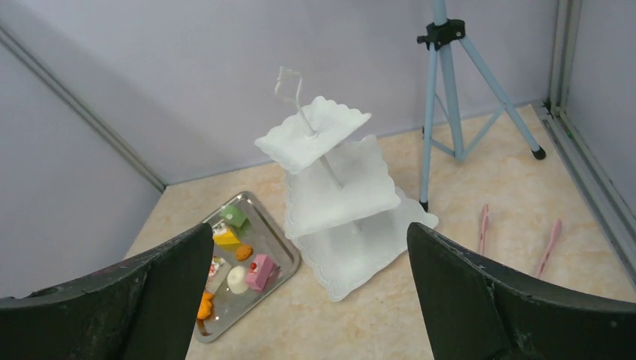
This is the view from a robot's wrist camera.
Is point (123, 188) further away from the camera than point (306, 329)? Yep.
Is point (259, 175) nearer to the camera than point (189, 324), or the other way round? point (189, 324)
Estimate how far from the lens point (95, 295) is. Use inches. 2.7
Distance of point (259, 175) relative to point (95, 295), in inches? 35.4
Point (106, 172) vs point (254, 322), which is nearer the lens? point (254, 322)
Find the real distance, not the image one, between point (189, 324) and point (106, 172). Use inches. 42.2
Distance of point (306, 329) relative to point (254, 322), in inches? 4.5
